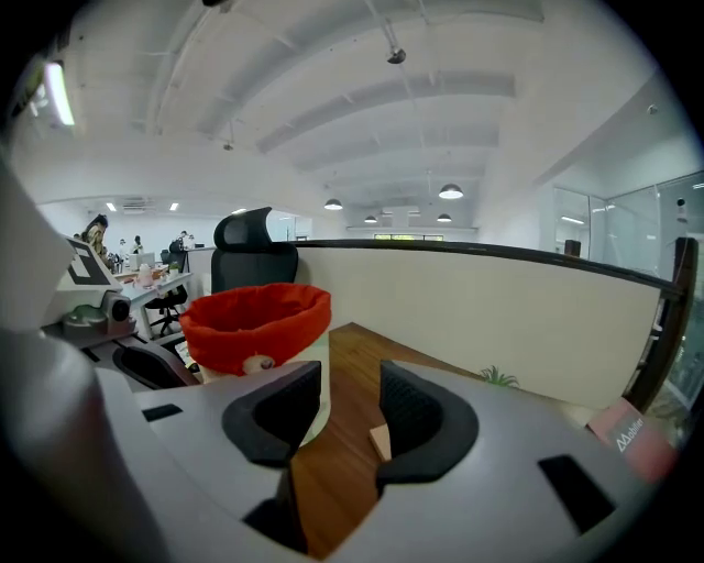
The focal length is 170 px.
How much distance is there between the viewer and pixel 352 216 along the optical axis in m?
6.024

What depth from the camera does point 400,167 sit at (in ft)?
12.777

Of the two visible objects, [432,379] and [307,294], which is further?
[307,294]

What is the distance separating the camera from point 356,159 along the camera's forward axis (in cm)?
384.2

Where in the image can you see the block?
[381,442]

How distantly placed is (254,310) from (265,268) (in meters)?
0.377

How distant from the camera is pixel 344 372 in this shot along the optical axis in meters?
0.327

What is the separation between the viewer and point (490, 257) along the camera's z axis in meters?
0.349

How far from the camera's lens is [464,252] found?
383 mm

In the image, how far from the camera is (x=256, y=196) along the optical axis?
3662mm

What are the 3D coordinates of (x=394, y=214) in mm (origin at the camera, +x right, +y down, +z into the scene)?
(1616, -2281, 5618)

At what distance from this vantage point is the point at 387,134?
9.374 ft

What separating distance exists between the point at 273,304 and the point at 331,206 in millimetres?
5152

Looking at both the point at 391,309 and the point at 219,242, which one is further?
the point at 219,242

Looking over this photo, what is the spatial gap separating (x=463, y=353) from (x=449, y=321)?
104mm

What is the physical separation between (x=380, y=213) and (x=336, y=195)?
5.641ft

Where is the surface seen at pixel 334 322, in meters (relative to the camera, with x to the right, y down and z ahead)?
(-0.053, 0.164, 0.602)

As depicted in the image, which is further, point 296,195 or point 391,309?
point 296,195
